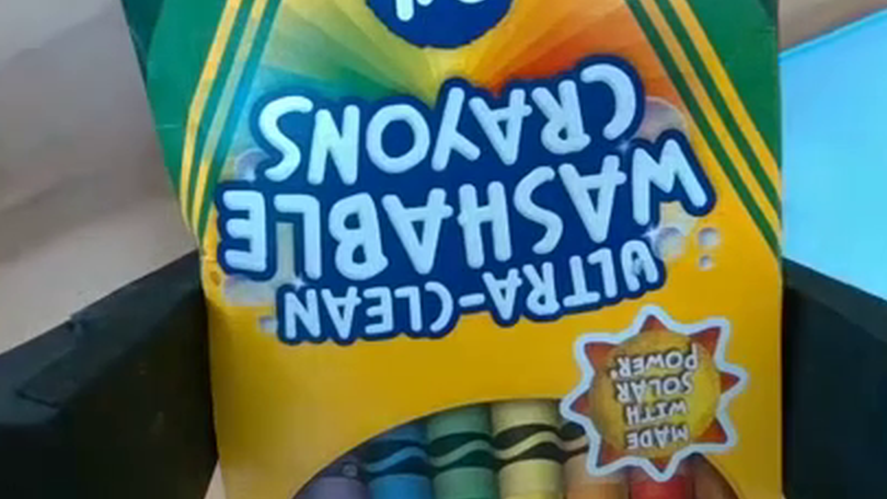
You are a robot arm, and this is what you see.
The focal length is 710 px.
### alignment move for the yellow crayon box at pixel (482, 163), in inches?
0.2 inches left, then 1.0 inches up

